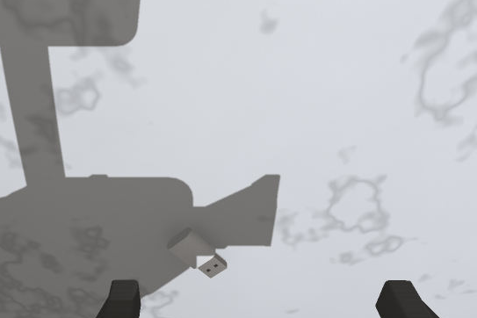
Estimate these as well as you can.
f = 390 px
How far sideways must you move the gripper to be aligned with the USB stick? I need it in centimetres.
1.7cm to the left
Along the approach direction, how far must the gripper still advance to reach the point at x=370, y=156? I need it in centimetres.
8.2cm
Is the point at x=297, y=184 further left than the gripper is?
nope
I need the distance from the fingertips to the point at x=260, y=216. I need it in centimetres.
9.0cm
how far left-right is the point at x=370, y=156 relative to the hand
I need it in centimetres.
6.1cm to the right
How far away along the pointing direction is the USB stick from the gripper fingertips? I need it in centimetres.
7.4cm
